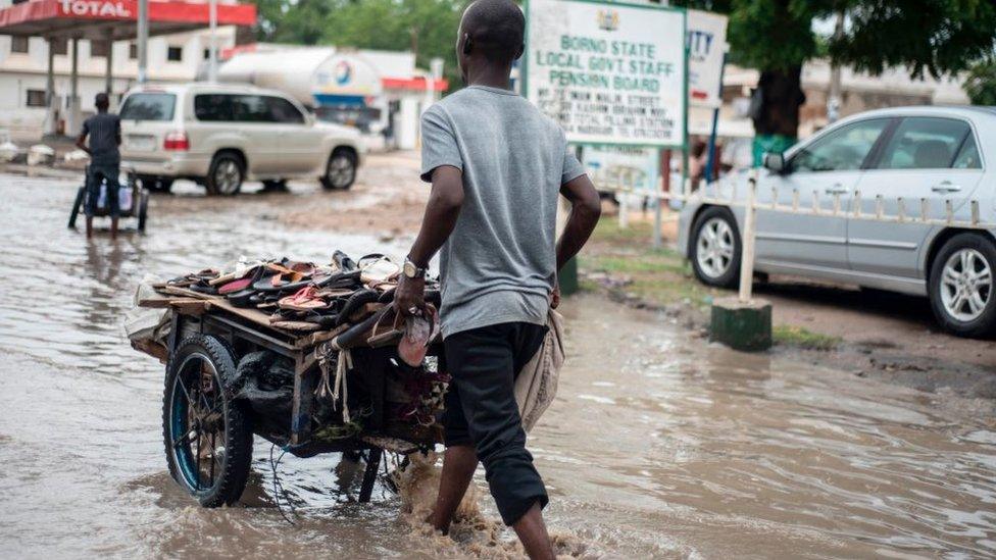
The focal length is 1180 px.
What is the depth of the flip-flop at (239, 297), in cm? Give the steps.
Endpoints: (227, 294), (255, 294)
Physical span: about 11.5 cm
Span in pixels = 255 - 227 = 28 px
Distance from the camera = focal length * physical span / span in pixels = 1180 * 11.5 / 28 = 484.6 cm
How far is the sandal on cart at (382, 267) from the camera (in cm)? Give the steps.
Endpoints: (359, 267), (400, 267)
Physical span: about 16.7 cm
Span in pixels = 400 - 359 = 41 px
Distance from the camera = focal length * physical span / span in pixels = 1180 * 16.7 / 41 = 480.6 cm
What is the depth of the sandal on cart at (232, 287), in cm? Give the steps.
Endpoints: (217, 290), (250, 282)
Physical span: about 14.2 cm
Span in pixels = sqrt((250 - 217)^2 + (290 - 282)^2) = 34 px
Distance from the camera = focal length * physical span / span in pixels = 1180 * 14.2 / 34 = 492.8 cm
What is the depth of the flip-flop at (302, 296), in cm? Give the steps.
Endpoints: (277, 303), (320, 297)
Physical span: about 16.6 cm
Span in pixels = sqrt((320 - 277)^2 + (303 - 297)^2) = 43 px
Distance from the camera = focal length * physical span / span in pixels = 1180 * 16.6 / 43 = 455.5 cm
